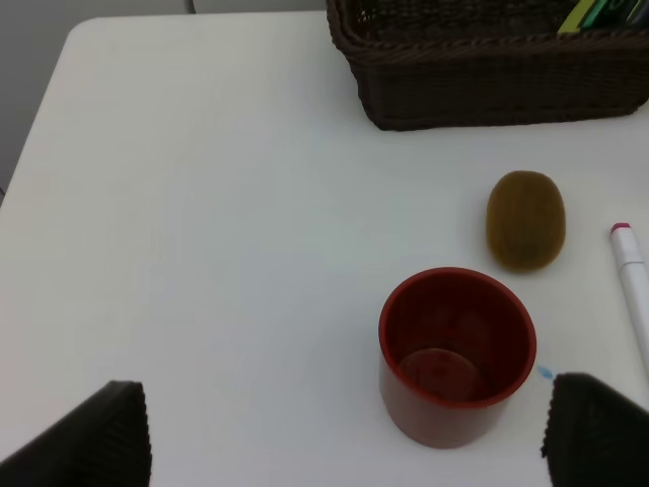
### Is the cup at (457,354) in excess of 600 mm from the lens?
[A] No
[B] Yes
A

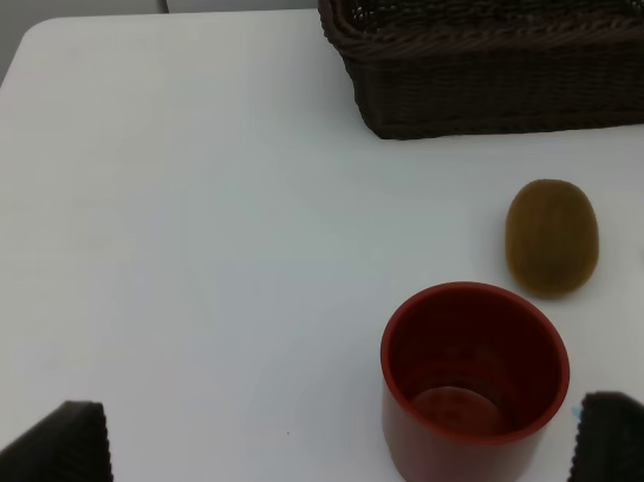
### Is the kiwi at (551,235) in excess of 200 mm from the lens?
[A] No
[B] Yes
B

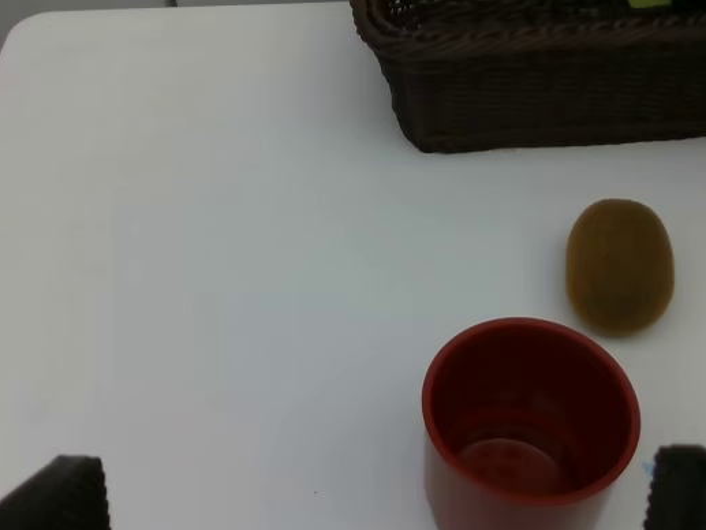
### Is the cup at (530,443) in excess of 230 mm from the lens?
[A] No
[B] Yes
B

